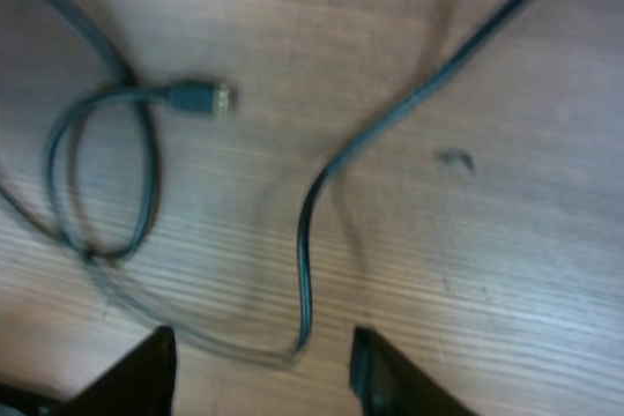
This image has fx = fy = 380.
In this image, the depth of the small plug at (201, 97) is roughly 7.0 inches.
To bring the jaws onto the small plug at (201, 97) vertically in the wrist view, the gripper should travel 1.8 inches up.
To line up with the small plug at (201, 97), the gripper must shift left.
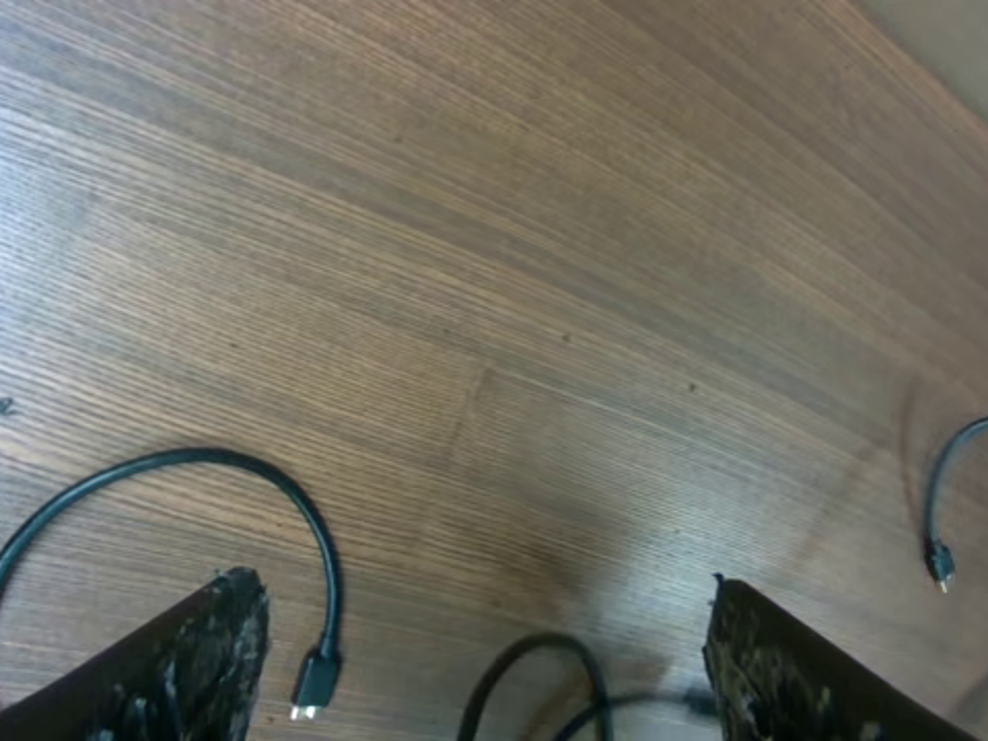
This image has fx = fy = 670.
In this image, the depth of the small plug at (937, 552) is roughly 16.9 inches.
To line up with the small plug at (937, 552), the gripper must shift right.
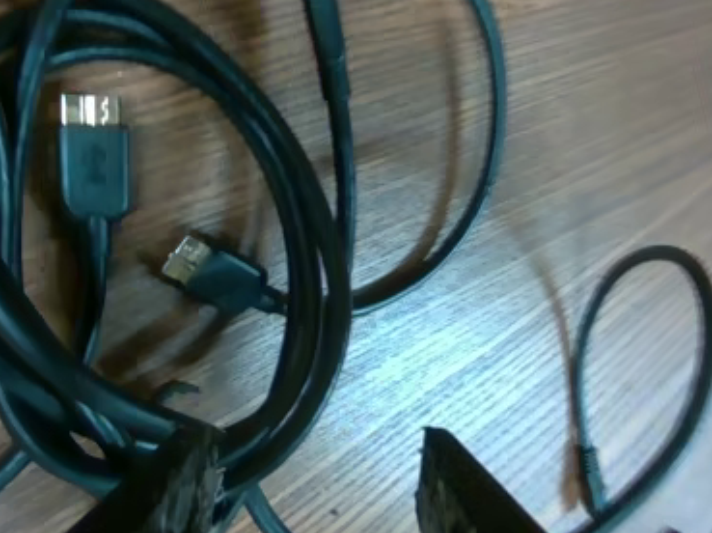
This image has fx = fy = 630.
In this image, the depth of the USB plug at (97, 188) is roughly 5.4 inches.
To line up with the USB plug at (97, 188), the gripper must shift left.
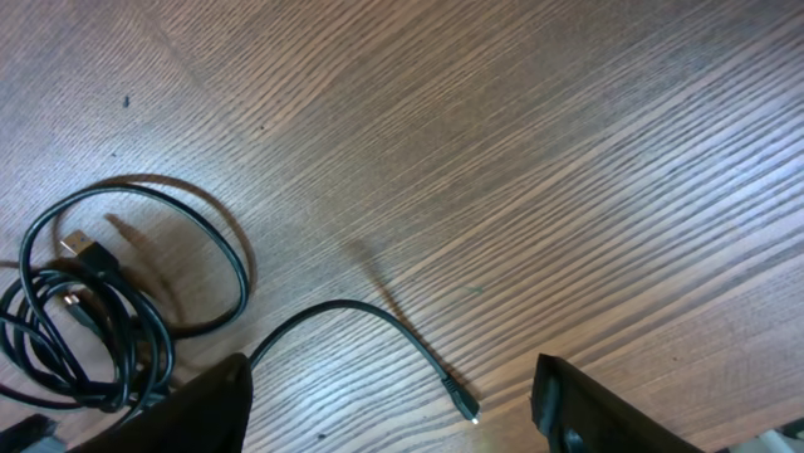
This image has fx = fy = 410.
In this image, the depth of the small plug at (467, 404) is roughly 12.3 inches.
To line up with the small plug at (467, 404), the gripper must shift right.
